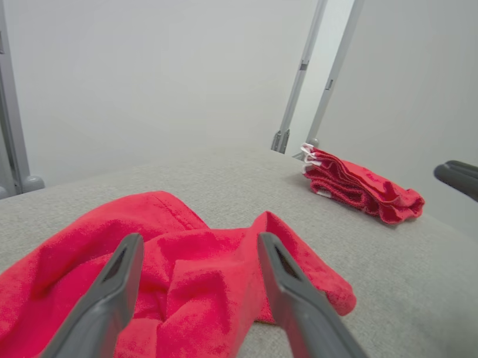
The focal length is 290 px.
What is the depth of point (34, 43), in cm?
48.3
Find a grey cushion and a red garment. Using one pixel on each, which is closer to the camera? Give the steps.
Grey cushion: pixel (432, 323), depth ~ 24.7 cm
Red garment: pixel (343, 181), depth ~ 39.0 cm
Depths: 24.7 < 39.0
Answer: grey cushion
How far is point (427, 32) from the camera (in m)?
0.78
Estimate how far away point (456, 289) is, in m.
0.29
